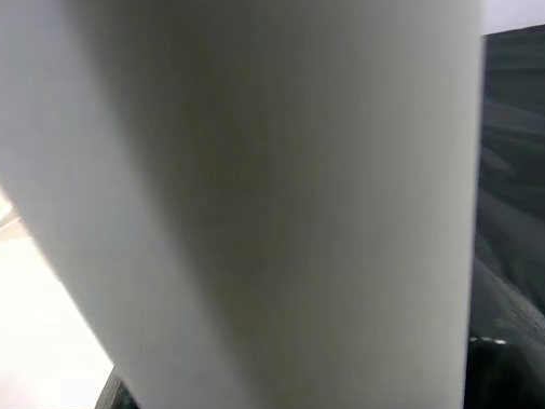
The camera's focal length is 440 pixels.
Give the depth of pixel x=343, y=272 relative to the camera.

Approximately 0.051 metres

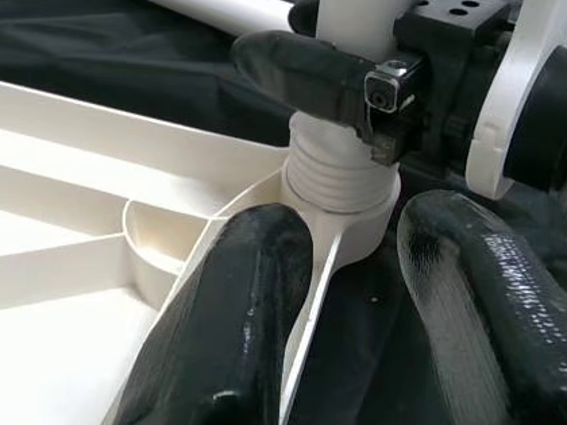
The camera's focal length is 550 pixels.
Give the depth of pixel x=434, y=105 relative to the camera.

Approximately 0.172 metres

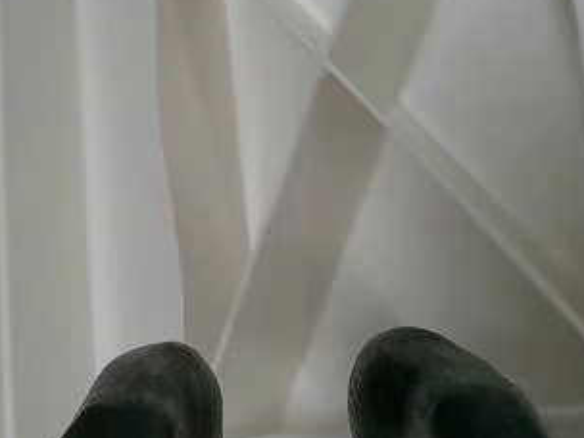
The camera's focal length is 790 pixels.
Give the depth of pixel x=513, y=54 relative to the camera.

Approximately 0.132 metres

